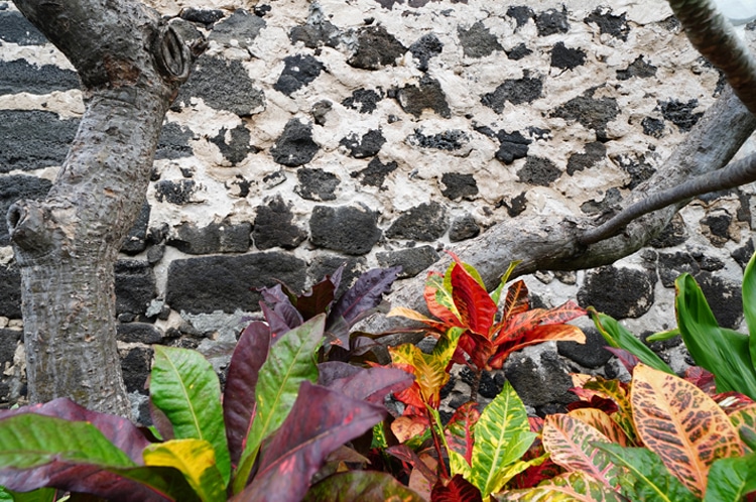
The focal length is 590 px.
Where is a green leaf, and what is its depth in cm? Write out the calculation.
Pixel: (280, 387)
Endpoints: (234, 492), (315, 317)
Apparent size = sqrt((315 - 234)^2 + (492 - 317)^2) = 193 px
Physical size: about 24.6 cm
Depth = focal length * physical size / apparent size = 590 * 24.6 / 193 = 75.2 cm
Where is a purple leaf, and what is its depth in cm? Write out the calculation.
Pixel: (243, 385)
Endpoints: (231, 462), (256, 323)
Apparent size = sqrt((256 - 231)^2 + (462 - 323)^2) = 141 px
Physical size: about 19.5 cm
Depth = focal length * physical size / apparent size = 590 * 19.5 / 141 = 81.6 cm
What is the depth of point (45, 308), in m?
1.191
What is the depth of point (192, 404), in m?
0.764
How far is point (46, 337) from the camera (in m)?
1.180
